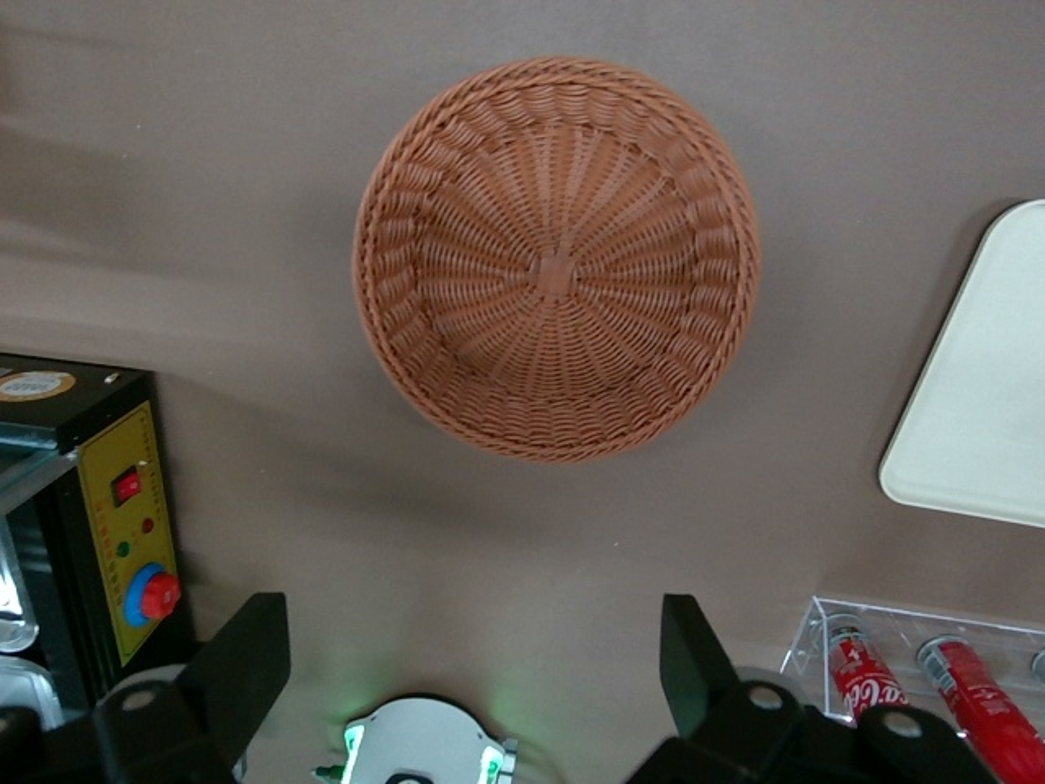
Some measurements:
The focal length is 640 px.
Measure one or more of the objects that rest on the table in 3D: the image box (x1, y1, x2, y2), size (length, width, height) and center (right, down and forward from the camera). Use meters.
1. brown wicker basket: [354, 57, 759, 462]; [0.282, 0.281, 0.057]; [0.024, -0.091, 0.486] m

